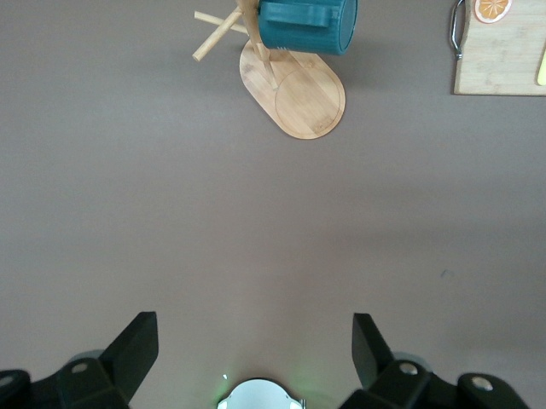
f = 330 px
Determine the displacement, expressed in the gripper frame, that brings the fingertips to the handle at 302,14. It's 3.7 cm to the right, 24.4 cm up and 19.3 cm forward in the gripper's frame.
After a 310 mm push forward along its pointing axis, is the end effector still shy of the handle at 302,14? No.
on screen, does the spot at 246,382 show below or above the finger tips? The spot at 246,382 appears below the finger tips in the camera image.
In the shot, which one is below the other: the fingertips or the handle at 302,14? In the shot, the fingertips are below the handle at 302,14.
